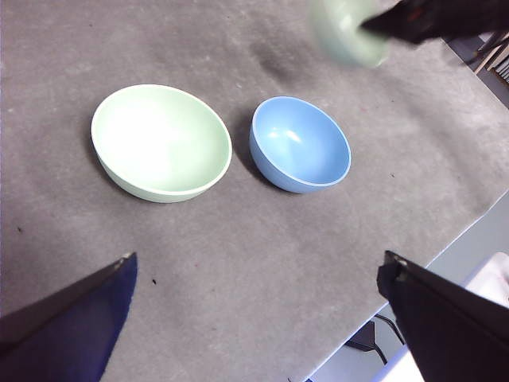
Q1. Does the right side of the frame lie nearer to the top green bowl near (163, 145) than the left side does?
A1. No

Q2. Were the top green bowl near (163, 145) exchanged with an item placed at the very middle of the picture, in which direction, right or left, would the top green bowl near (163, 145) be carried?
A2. Right

